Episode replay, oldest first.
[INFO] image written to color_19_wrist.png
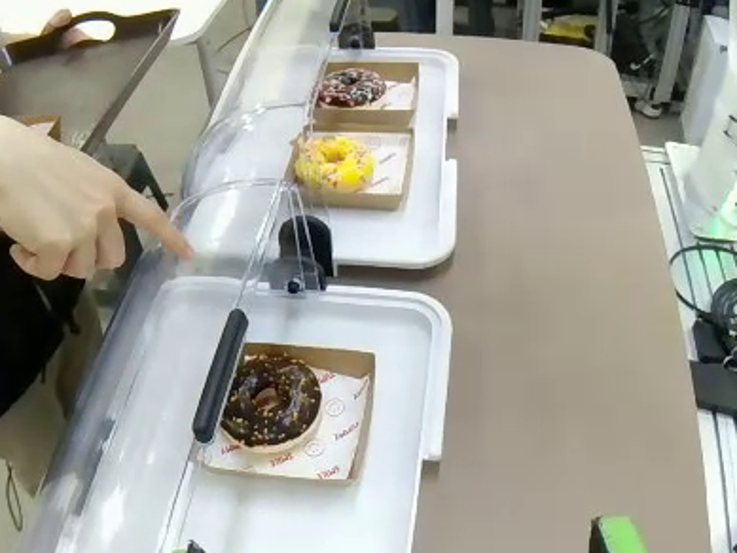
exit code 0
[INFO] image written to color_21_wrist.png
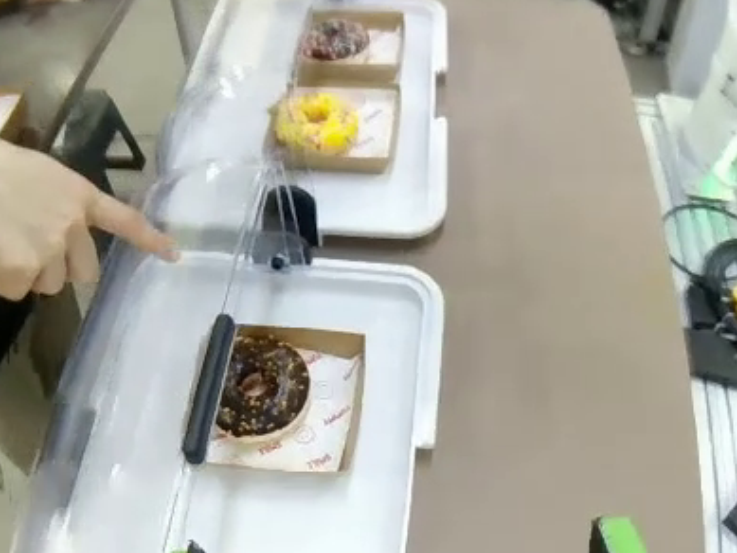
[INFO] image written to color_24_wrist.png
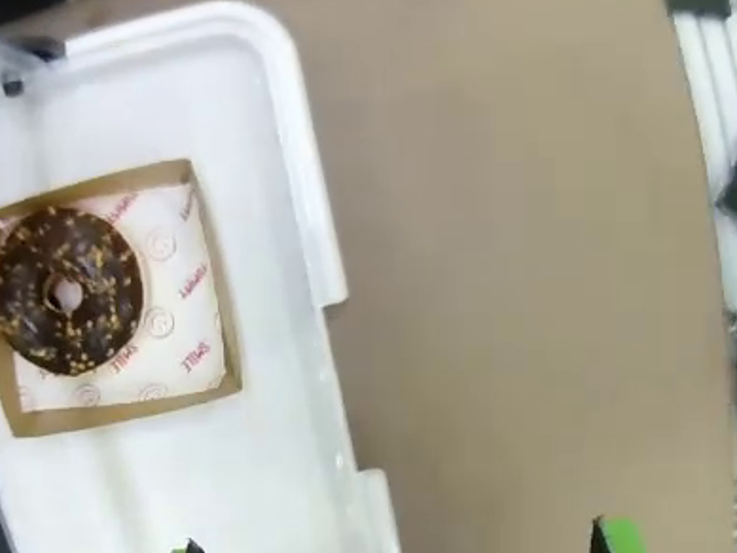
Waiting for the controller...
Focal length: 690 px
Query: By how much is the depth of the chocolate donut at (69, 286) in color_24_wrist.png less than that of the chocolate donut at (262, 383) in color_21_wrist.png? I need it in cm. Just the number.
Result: 21.3
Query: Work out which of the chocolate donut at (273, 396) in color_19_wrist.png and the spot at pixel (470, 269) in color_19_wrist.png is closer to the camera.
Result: chocolate donut at (273, 396) in color_19_wrist.png
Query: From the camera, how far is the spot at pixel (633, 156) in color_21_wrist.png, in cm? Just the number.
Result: 78.7
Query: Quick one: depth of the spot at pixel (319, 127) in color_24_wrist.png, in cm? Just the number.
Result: 39.2
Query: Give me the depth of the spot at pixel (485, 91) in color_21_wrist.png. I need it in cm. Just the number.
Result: 85.0
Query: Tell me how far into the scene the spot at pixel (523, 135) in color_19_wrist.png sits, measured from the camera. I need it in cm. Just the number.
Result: 90.0
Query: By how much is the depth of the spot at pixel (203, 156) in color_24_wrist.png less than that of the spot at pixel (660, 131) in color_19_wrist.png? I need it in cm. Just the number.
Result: 204.4
